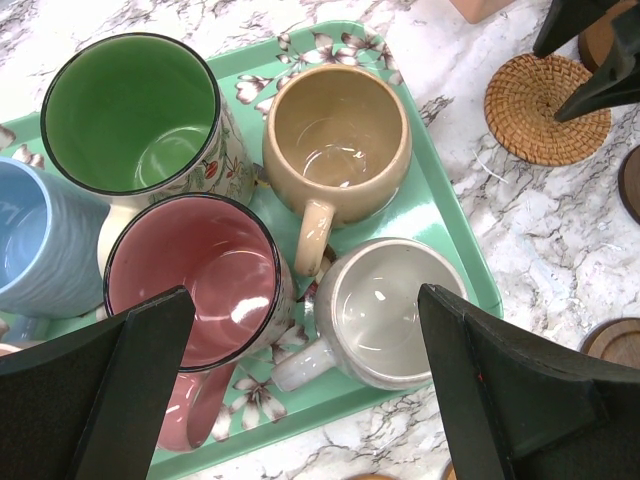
Query: From this vantage point, how far off is the spot at pixel (301,266)?
Result: About 24.2 centimetres
Query: Of the spot at pixel (433,289) and the spot at pixel (481,232), which sits deeper in the scene?
Result: The spot at pixel (481,232)
Query: Camera-to-spot at pixel (323,61) range?
Result: About 34.8 centimetres
Query: For this image, determine the depth of the spot at pixel (24,247).
Result: About 30.3 centimetres
Query: The spot at pixel (553,152) is how far from the camera?
Result: About 32.5 centimetres
Query: camera to the spot at pixel (22,114) distance pls
Result: About 34.6 centimetres
Query: how far is it the spot at pixel (553,152) to the spot at pixel (433,289)
Result: About 26.1 centimetres
Query: Straight-line distance, the spot at pixel (24,247) to the spot at pixel (323,61)?
Result: About 29.0 centimetres
